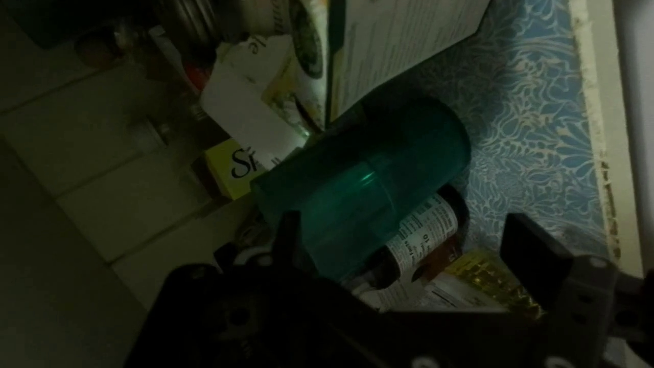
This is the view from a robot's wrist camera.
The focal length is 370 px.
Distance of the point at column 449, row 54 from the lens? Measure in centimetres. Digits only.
23.5

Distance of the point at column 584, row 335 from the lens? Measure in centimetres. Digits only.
7.8

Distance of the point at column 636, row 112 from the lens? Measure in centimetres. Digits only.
25.6

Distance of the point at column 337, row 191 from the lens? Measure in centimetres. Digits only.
21.9

